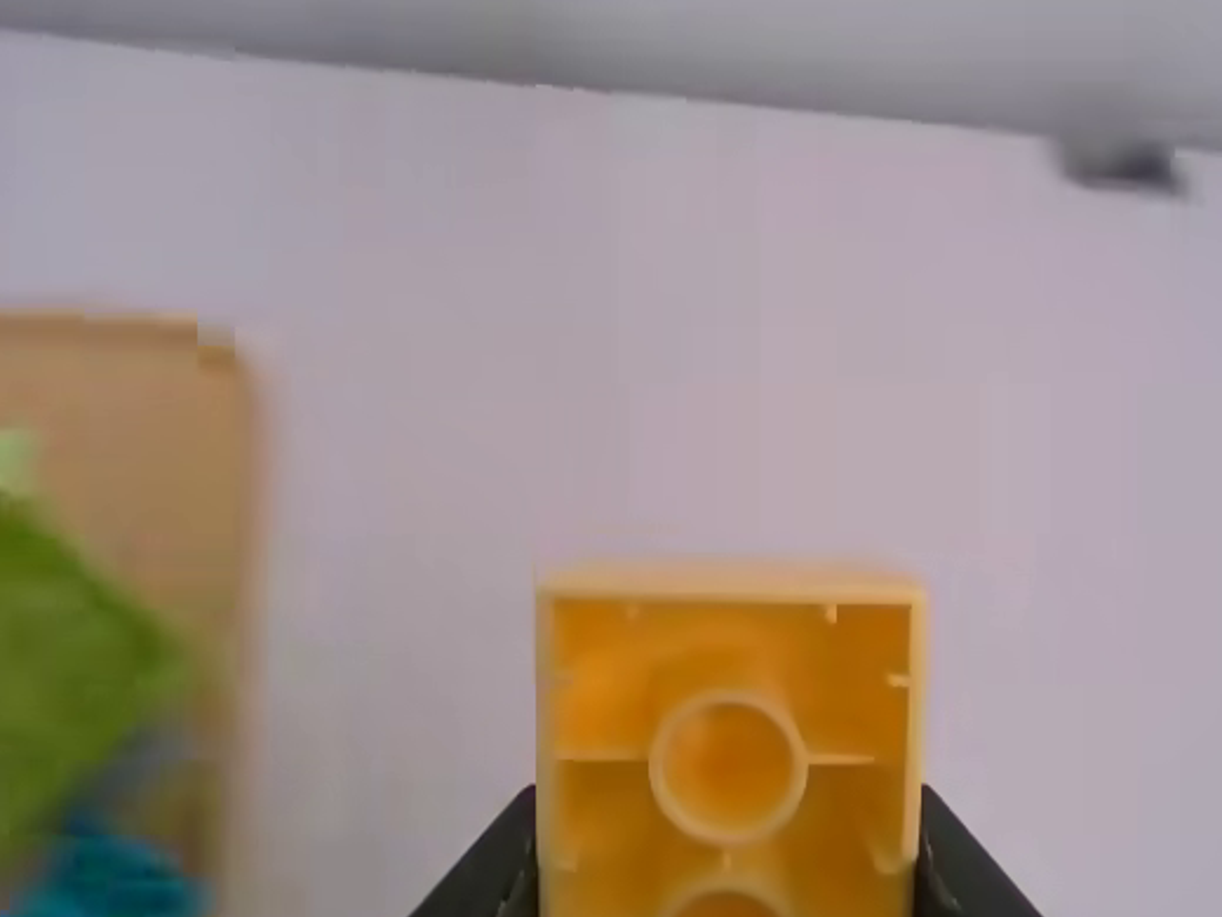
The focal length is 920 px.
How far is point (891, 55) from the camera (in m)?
0.39
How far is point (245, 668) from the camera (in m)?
0.24
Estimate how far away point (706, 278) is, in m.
0.34
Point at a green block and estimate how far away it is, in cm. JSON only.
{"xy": [34, 675], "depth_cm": 21.2}
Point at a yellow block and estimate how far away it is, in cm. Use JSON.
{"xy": [729, 814], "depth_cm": 7.7}
